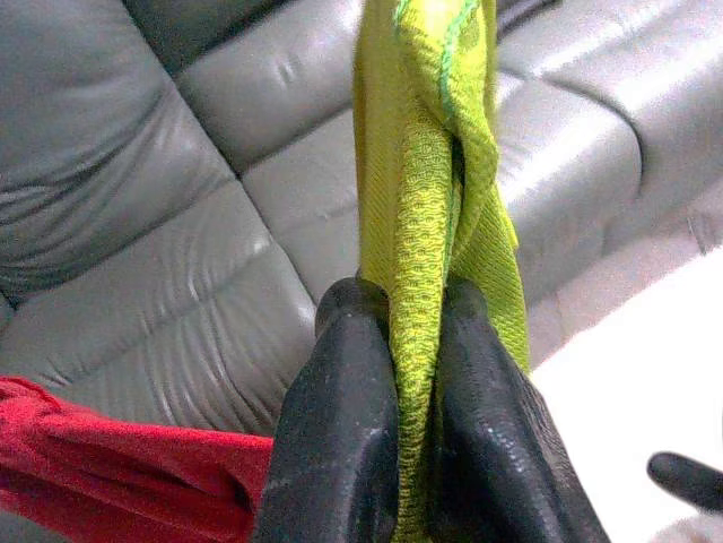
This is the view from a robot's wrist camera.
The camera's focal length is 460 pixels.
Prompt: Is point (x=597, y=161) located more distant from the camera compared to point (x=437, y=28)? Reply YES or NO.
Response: YES

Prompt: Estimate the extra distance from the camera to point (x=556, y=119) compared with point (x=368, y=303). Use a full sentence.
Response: From the viewpoint, point (x=556, y=119) is farther than point (x=368, y=303) by approximately 66.1 cm.

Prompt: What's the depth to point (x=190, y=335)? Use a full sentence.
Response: The camera sees point (x=190, y=335) at a depth of 68.3 cm.

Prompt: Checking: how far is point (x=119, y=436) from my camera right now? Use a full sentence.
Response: Relative to the camera, point (x=119, y=436) sits at a depth of 23.7 cm.

